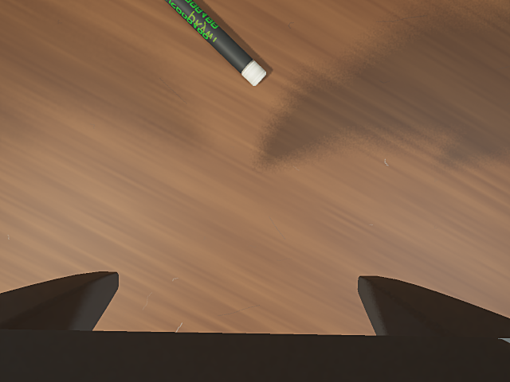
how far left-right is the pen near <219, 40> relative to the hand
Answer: 14 mm left
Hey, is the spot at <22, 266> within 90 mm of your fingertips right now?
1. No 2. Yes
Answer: 1. No
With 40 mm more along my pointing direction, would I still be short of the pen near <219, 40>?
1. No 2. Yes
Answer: 2. Yes
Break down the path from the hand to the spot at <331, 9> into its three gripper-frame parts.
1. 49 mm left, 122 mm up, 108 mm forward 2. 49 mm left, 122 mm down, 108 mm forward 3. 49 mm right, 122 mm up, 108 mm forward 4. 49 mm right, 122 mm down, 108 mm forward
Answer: 3. 49 mm right, 122 mm up, 108 mm forward
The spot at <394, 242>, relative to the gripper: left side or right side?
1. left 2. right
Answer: 2. right
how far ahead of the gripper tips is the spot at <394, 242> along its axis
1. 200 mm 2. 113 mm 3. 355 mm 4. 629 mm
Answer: 2. 113 mm
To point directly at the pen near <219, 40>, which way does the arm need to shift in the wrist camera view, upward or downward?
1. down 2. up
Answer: 2. up
